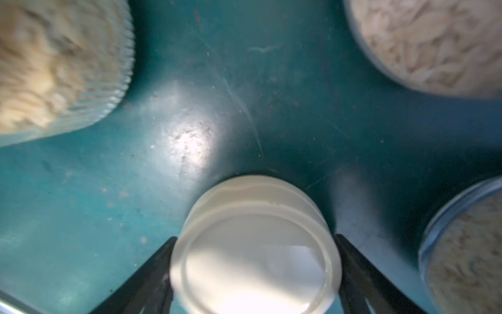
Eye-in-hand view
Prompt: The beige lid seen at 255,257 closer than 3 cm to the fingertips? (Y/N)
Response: Y

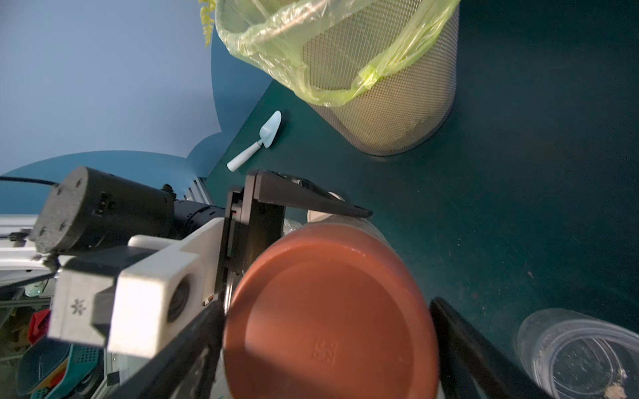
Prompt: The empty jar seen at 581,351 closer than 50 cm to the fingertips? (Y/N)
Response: Y

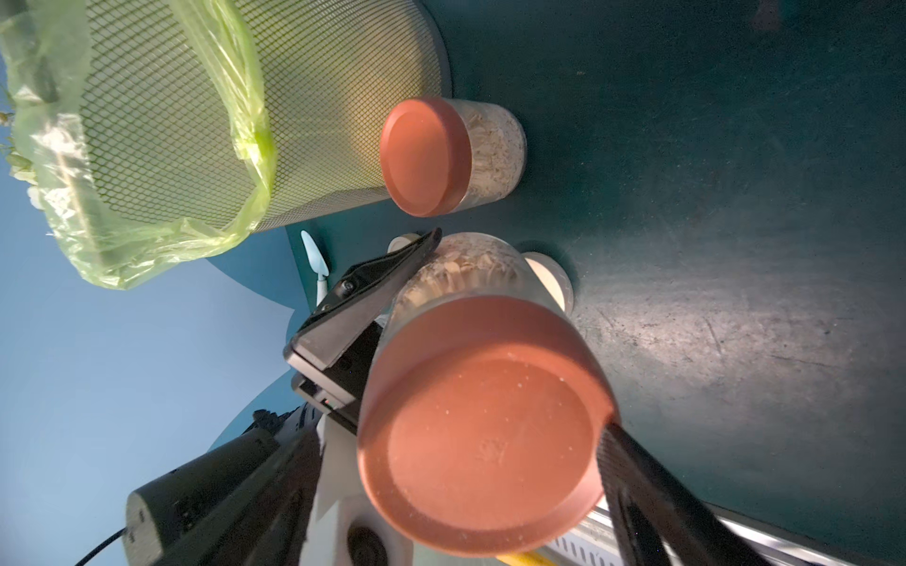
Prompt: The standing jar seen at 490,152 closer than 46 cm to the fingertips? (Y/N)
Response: Y

